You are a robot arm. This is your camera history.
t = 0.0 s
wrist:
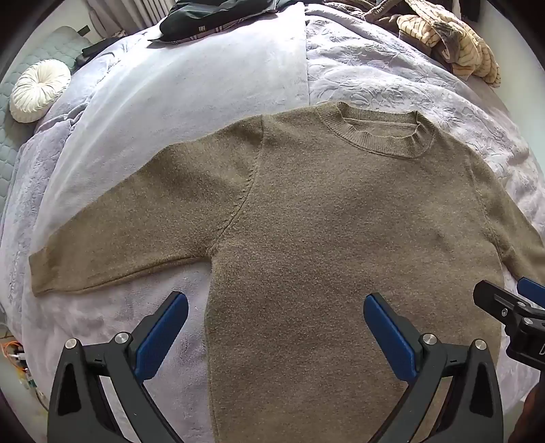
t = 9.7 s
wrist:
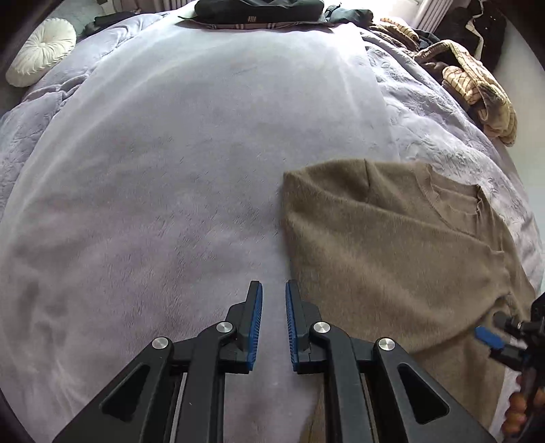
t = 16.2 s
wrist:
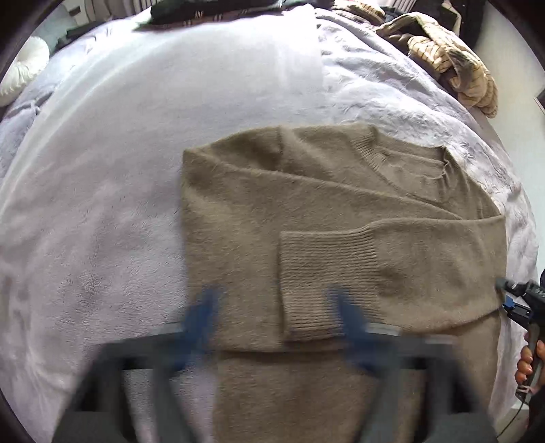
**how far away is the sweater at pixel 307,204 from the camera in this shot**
159mm.

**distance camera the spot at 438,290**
149mm.

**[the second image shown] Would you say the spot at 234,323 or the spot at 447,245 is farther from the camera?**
The spot at 447,245.

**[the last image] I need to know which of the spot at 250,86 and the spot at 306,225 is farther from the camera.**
The spot at 250,86.

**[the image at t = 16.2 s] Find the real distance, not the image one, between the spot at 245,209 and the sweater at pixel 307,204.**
47mm.

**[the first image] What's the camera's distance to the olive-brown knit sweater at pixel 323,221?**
190mm.

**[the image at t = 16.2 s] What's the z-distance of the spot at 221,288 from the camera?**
133mm.

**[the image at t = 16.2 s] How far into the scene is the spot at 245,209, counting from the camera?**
154mm.

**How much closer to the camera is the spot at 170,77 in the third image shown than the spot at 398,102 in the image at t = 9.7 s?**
78mm.

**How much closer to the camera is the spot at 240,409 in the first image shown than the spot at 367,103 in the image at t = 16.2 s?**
78mm.

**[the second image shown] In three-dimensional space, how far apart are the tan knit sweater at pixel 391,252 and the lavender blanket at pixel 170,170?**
200mm.

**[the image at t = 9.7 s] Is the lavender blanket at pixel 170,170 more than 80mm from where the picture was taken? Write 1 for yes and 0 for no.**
1

